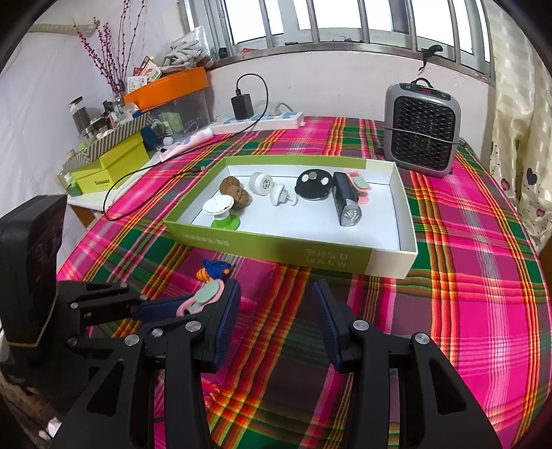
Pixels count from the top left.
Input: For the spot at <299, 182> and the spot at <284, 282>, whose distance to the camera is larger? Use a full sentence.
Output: In terms of distance to the camera, between the spot at <299, 182> and the spot at <284, 282> the larger belongs to the spot at <299, 182>.
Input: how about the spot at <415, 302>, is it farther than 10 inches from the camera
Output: no
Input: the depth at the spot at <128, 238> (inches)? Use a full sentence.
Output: The photo places the spot at <128, 238> at a depth of 10.2 inches.
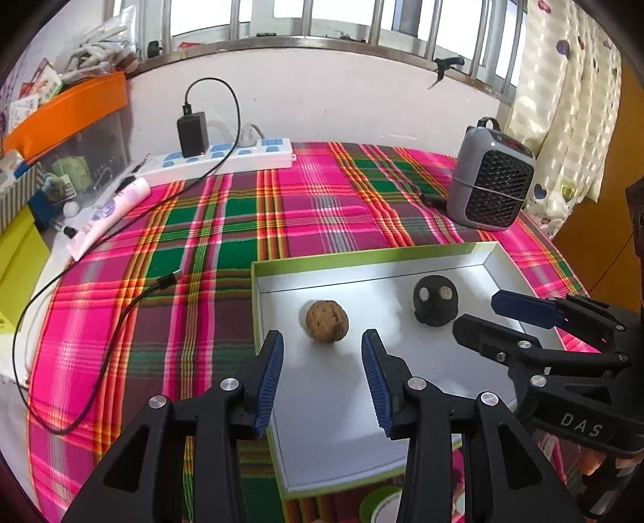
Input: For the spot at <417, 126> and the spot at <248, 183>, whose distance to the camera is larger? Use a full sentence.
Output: In terms of distance to the camera, between the spot at <417, 126> and the spot at <248, 183> the larger belongs to the spot at <417, 126>.
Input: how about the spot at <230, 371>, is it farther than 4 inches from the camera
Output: yes
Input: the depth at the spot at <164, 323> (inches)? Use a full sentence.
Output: The photo places the spot at <164, 323> at a depth of 6.5 inches.
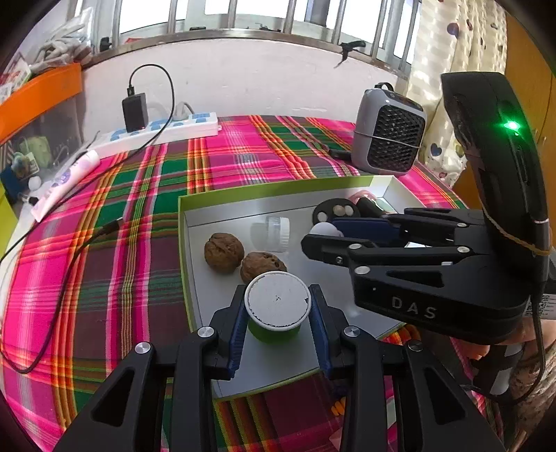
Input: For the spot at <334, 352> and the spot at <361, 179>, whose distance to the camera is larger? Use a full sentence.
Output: In terms of distance to the camera, between the spot at <334, 352> and the spot at <361, 179> the larger belongs to the spot at <361, 179>.
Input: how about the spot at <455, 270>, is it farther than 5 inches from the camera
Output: no
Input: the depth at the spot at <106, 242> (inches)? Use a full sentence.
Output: The photo places the spot at <106, 242> at a depth of 6.2 inches.
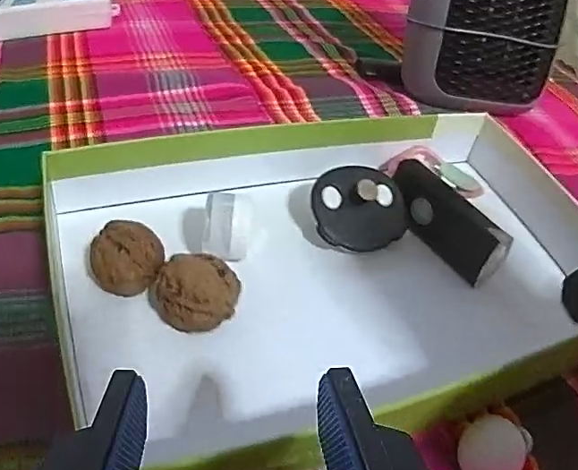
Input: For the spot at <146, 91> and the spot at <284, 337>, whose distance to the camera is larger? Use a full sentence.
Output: In terms of distance to the camera, between the spot at <146, 91> and the spot at <284, 337> the larger belongs to the spot at <146, 91>.
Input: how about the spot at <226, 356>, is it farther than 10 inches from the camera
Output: no
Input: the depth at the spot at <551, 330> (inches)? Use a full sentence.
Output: The photo places the spot at <551, 330> at a depth of 9.2 inches.
